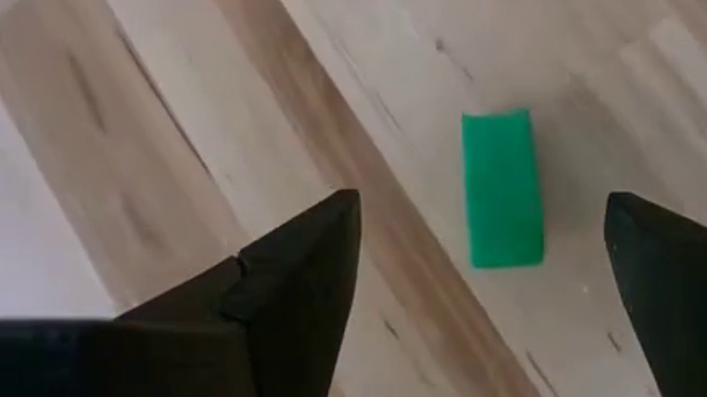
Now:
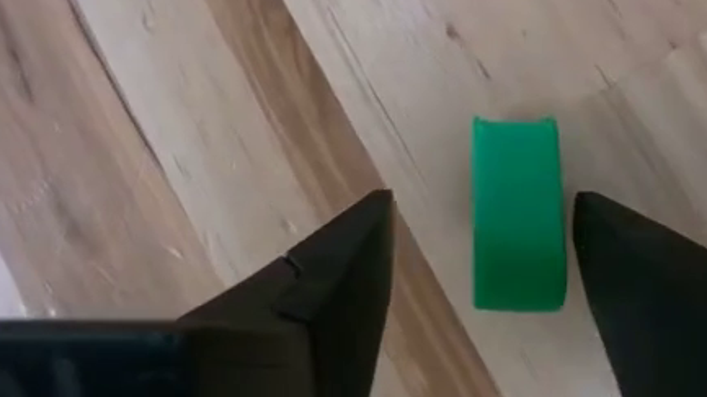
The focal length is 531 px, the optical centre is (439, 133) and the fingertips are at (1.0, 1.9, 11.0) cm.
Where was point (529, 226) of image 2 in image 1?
[511, 196]
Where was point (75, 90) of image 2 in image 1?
[138, 119]
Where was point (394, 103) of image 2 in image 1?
[397, 109]
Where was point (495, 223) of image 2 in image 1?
[484, 197]
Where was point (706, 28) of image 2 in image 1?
[652, 24]
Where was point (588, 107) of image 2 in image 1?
[557, 96]
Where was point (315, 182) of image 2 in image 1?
[338, 178]
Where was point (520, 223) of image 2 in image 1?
[503, 194]
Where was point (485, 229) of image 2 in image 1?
[476, 203]
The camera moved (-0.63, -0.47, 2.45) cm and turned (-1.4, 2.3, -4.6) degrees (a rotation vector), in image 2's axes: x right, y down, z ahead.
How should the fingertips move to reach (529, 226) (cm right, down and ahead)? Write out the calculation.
In image 1: (511, 196)
Lens distortion: small
Without the rotation = (511, 196) rotated by (1.4, -2.3, 4.6) degrees = (485, 187)
Parallax in x = 485 - 529 = -44 px
Pixels from centre = 485 - 439 = 46 px
Depth = (focal length · move right - pixels from centre · move ahead) / parallax = (531 · (-0.63) - 46 · 2.45) / (-44) = (-334.53 - 112.7) / (-44) = -447.23 / (-44) = 10.2 cm
Right of the camera = (x - centre x) · depth / focal length = (529 - 439) · 10.2 / 531 = 1.7 cm
Down from the camera = (y - centre y) · depth / focal length = (226 - 133) · 10.2 / 531 = 1.8 cm
Offset = (right, down, depth) - fingertips = (1.7, 1.8, 10.2) - (1.0, 1.9, 11.0) = (0.7, -0.1, -0.8) cm
Would closing now pinch that exact spot? yes
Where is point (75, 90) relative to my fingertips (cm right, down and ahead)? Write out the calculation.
In image 1: (138, 119)
Lens distortion: small
Without the rotation = (138, 119) rotated by (1.4, -2.3, 4.6) degrees = (111, 80)
Parallax in x = 111 - 75 = 36 px
Pixels from centre = 111 - 439 = -328 px
Depth = (focal length · move right - pixels from centre · move ahead) / parallax = (531 · (-0.63) - (-328) · 2.45) / 36 = (-334.53 - (-803.6)) / 36 = 469.07 / 36 = 13.0 cm
Right of the camera = (x - centre x) · depth / focal length = (75 - 439) · 13.0 / 531 = -8.9 cm
Down from the camera = (y - centre y) · depth / focal length = (90 - 133) · 13.0 / 531 = -1.1 cm
Offset = (right, down, depth) - fingertips = (-8.9, -1.1, 13.0) - (1.0, 1.9, 11.0) = (-9.9, -3.0, 2.0) cm
Would closing now pinch that exact spot? no
